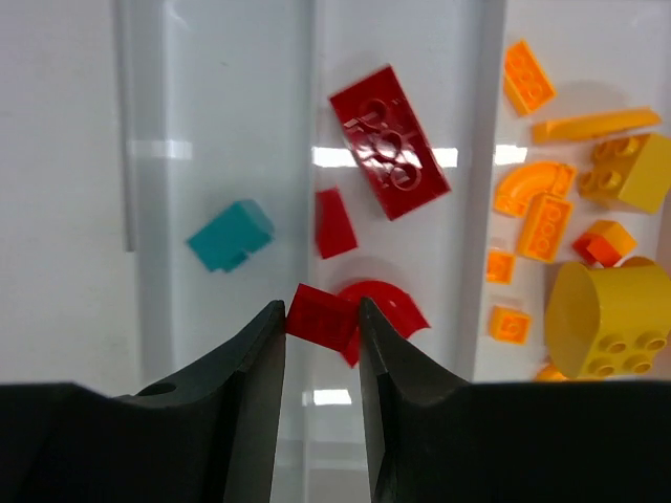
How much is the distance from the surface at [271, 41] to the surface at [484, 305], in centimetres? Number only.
17.7
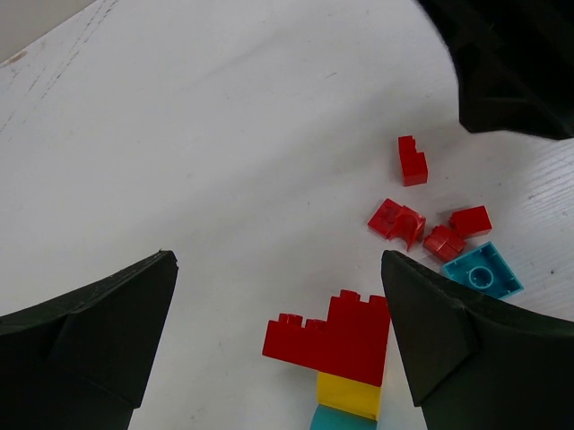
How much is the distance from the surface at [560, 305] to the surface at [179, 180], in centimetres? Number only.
29.3
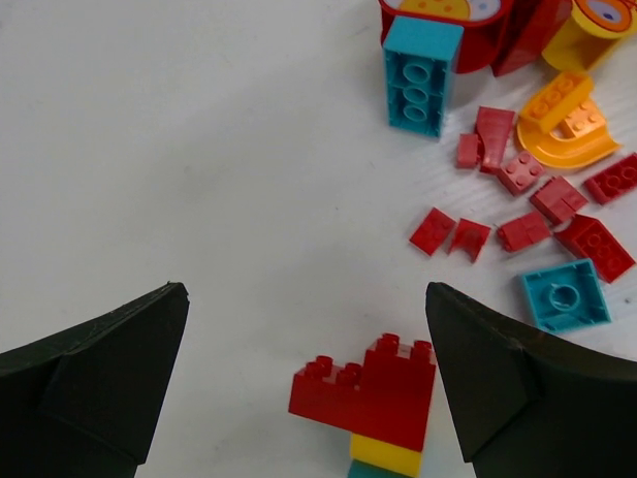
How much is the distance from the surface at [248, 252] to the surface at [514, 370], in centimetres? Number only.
20.8
